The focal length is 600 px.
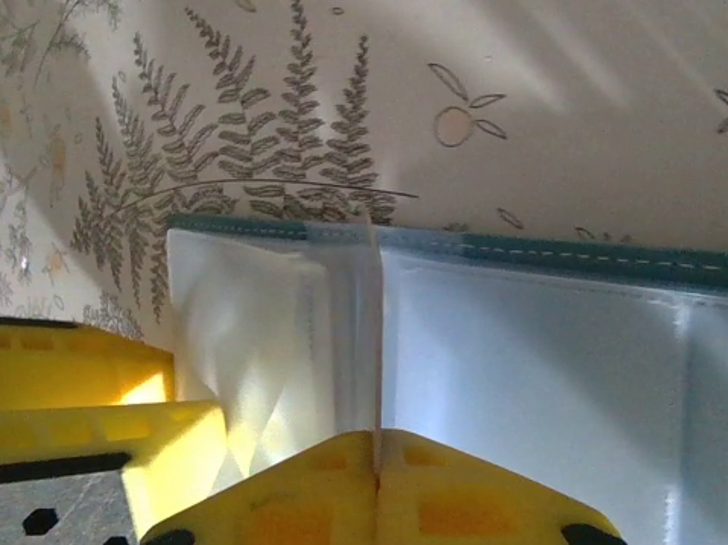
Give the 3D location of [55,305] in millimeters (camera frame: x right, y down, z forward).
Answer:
(-128, 14, 247)

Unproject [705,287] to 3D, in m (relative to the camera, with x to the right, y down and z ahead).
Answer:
(0.051, 0.002, 0.087)

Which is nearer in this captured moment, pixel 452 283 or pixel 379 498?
pixel 379 498

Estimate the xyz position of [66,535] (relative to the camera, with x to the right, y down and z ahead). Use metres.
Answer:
(-0.057, 0.050, 0.116)

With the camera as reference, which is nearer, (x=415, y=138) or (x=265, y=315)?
(x=415, y=138)

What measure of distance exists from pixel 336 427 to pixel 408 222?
49mm

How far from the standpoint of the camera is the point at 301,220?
0.476ft

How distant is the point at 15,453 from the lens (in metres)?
0.119

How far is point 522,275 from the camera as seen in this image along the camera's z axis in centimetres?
10.6

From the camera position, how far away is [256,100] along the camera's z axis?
0.151m

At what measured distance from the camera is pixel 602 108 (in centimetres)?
9.6

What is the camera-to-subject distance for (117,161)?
200 mm

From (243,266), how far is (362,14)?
6.7cm

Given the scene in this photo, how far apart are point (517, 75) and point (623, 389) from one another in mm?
57

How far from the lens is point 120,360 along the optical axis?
17.0cm

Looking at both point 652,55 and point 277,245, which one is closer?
point 652,55

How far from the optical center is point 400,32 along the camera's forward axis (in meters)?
0.120

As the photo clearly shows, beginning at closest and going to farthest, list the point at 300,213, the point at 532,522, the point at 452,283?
the point at 532,522, the point at 452,283, the point at 300,213

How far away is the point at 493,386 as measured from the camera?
0.112 m

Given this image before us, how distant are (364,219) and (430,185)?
0.063 feet

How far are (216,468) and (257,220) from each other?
0.212 ft

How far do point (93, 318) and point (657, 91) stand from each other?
20.6cm

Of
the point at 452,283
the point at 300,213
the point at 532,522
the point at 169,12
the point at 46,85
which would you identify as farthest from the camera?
the point at 46,85
